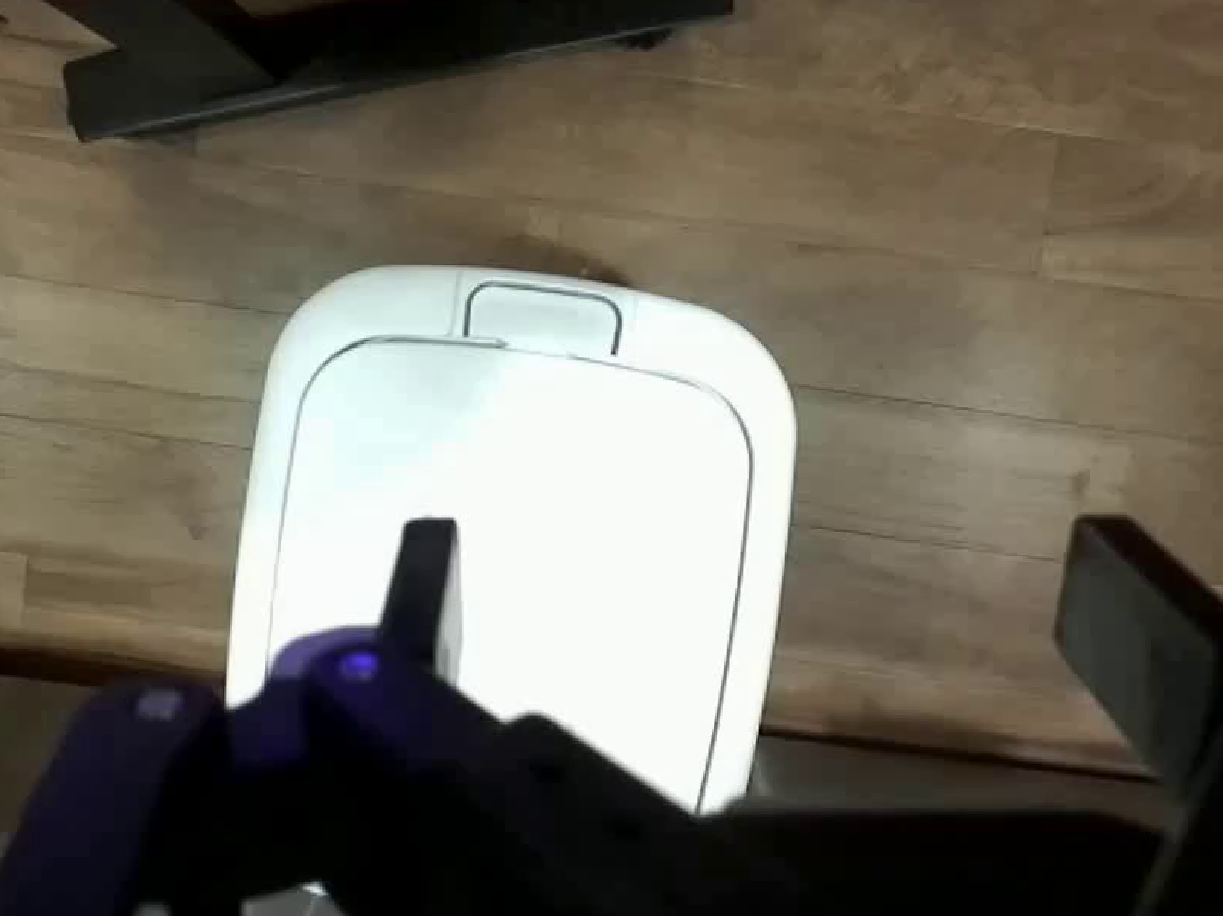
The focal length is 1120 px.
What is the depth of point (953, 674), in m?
1.208
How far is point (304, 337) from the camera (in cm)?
63.3
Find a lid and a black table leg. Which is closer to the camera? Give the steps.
Lid: at (554, 485), depth ≈ 62.8 cm
Black table leg: at (403, 34), depth ≈ 111.2 cm
Comparison: 62.8 < 111.2
Answer: lid
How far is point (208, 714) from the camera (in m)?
0.107
